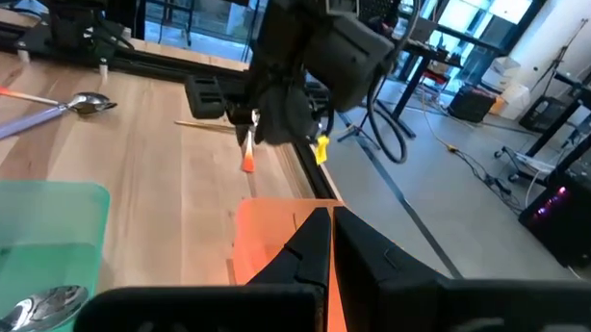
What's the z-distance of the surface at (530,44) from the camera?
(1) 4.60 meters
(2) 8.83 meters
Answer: (1)
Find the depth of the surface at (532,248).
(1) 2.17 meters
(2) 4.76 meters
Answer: (1)
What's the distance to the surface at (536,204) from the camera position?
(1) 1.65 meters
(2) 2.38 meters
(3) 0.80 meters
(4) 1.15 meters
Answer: (2)
